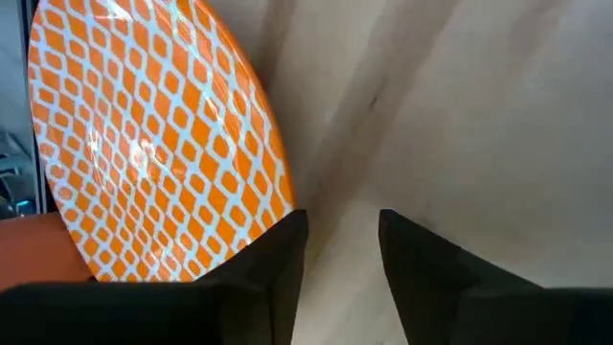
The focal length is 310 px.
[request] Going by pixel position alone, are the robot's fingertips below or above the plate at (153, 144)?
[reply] below
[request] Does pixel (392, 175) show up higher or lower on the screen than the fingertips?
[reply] higher
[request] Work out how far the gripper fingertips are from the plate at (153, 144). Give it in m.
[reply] 0.094 meters
